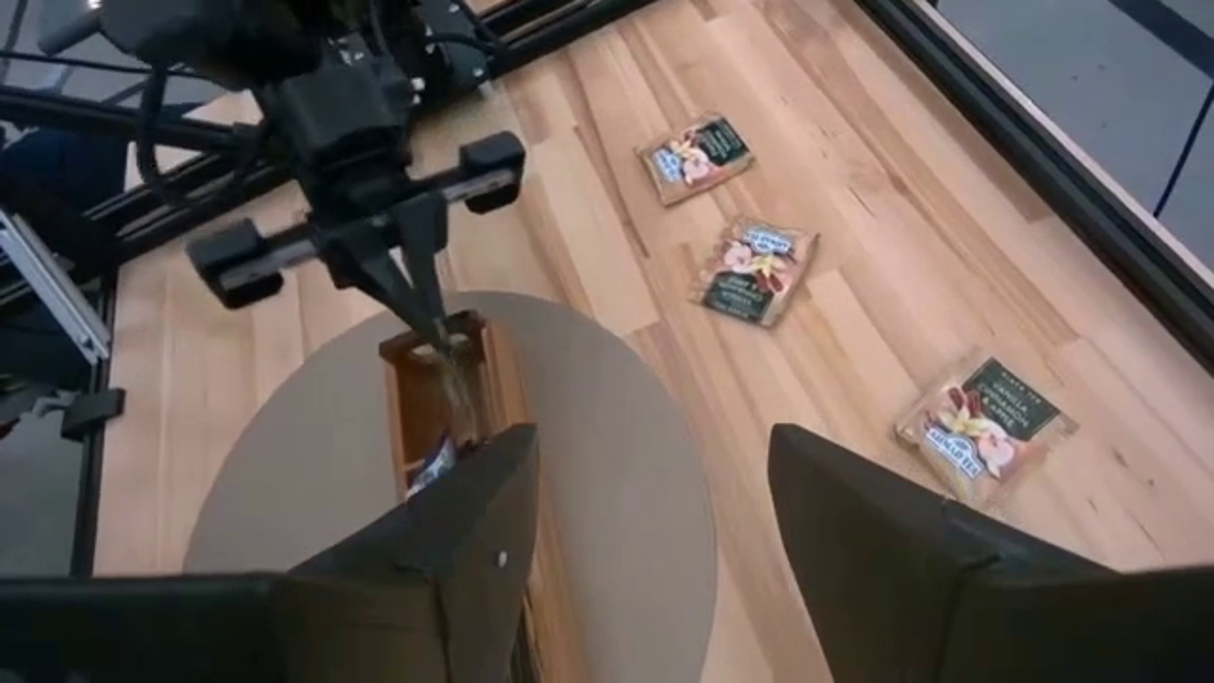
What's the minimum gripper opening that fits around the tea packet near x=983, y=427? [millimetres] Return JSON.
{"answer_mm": 72}
